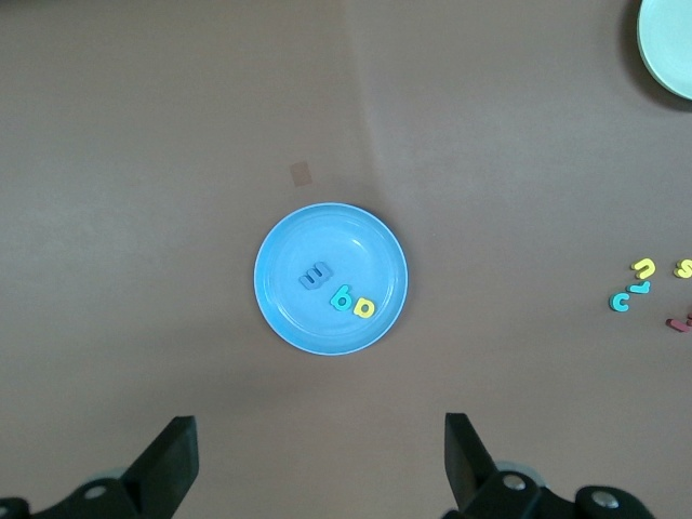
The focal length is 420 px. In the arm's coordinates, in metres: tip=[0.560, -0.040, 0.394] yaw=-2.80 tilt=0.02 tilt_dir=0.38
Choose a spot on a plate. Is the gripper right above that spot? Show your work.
Plate: pixel (324, 233)
Going straight down, the gripper lands at: (348, 284)
Offset right in the image ≈ -0.031 m
Offset up in the image ≈ 0.069 m
Image right, in the arm's axes = (cos(yaw), sin(yaw)) = (cos(-2.80), sin(-2.80)) = (-0.942, -0.335)
Image up, in the arm's axes = (-sin(yaw), cos(yaw)) = (0.335, -0.942)
Move = offset right · image right + offset up · image up = -0.031 · (-0.942, -0.335) + 0.069 · (0.335, -0.942) = (0.052, -0.055) m
Target = tip + move = (0.560, -0.040) + (0.052, -0.055) = (0.612, -0.095) m
Distance to move = √(0.052² + (-0.055)²) = 0.076 m
Lined up (within 0.02 m)? 0.076 ≥ 0.02, so no
